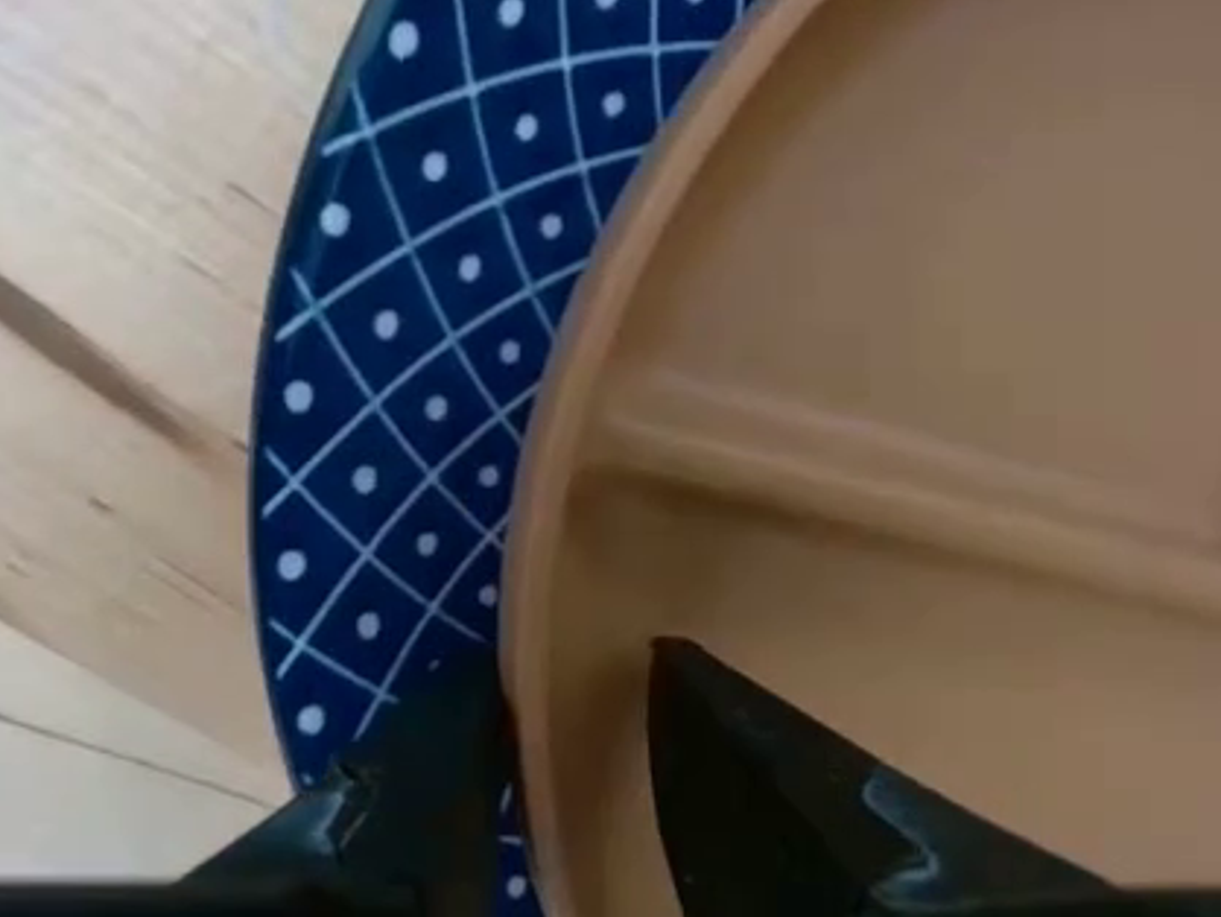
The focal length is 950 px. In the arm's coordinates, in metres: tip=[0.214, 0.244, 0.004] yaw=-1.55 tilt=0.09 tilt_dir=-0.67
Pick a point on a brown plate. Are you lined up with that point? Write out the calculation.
Brown plate: at (980, 433)
Going straight down, the gripper lands at: (582, 680)
Error right in the image ≈ 0.046 m
Error up in the image ≈ 0.027 m
Image right, in the arm's axes = (cos(yaw), sin(yaw)) = (cos(-1.55), sin(-1.55)) = (0.021, -1.000)
Image up, in the arm's axes = (-sin(yaw), cos(yaw)) = (1.000, 0.021)
Move = error right × image right + error up × image up = 0.046 × (0.021, -1.000) + 0.027 × (1.000, 0.021) = (0.028, -0.045) m
Target = tip + move = (0.214, 0.244) + (0.028, -0.045) = (0.242, 0.199) m
Length of the move = √(0.028² + (-0.045)²) = 0.053 m
Lined up (within 0.02 m)? 0.053 ≥ 0.02, so no
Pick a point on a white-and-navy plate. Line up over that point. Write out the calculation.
White-and-navy plate: at (506, 91)
Going straight down, the gripper lands at: (582, 680)
Error right in the image ≈ -0.010 m
Error up in the image ≈ 0.061 m
Image right, in the arm's axes = (cos(yaw), sin(yaw)) = (cos(-1.55), sin(-1.55)) = (0.021, -1.000)
Image up, in the arm's axes = (-sin(yaw), cos(yaw)) = (1.000, 0.021)
Move = error right × image right + error up × image up = -0.010 × (0.021, -1.000) + 0.061 × (1.000, 0.021) = (0.061, 0.011) m
Target = tip + move = (0.214, 0.244) + (0.061, 0.011) = (0.275, 0.255) m
Length of the move = √(0.061² + 0.011²) = 0.062 m
Already lined up (within 0.02 m)? 0.062 ≥ 0.02, so no
